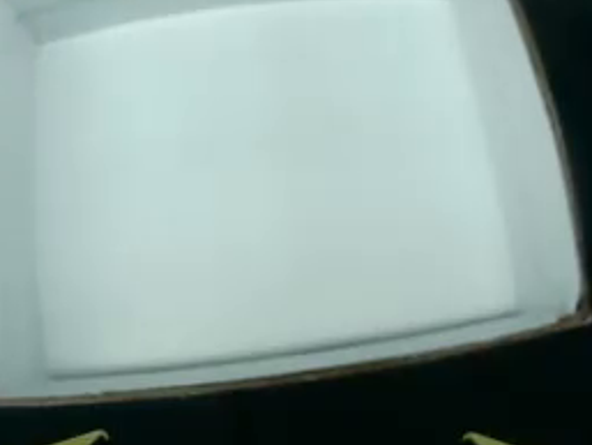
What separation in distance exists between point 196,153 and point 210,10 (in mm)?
131

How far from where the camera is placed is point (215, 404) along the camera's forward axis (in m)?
0.334

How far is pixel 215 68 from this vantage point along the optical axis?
37.7 centimetres

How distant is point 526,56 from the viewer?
0.289 m

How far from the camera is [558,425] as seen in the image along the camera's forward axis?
34.1 cm

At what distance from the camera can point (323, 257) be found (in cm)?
35.7

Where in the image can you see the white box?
(243,370)

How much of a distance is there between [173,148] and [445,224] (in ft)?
0.713

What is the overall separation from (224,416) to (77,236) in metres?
0.177

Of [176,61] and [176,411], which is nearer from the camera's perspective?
[176,411]

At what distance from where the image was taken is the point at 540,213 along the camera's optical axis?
1.005ft

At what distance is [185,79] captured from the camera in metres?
0.374

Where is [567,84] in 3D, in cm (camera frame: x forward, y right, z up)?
(39.4, 25.4, 13.4)

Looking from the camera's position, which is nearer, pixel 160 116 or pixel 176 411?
pixel 176 411

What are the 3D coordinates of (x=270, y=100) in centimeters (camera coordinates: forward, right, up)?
(37.4, -2.0, 9.6)

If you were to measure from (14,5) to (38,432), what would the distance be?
337 millimetres

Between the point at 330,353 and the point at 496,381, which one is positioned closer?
the point at 330,353

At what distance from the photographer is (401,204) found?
1.201ft
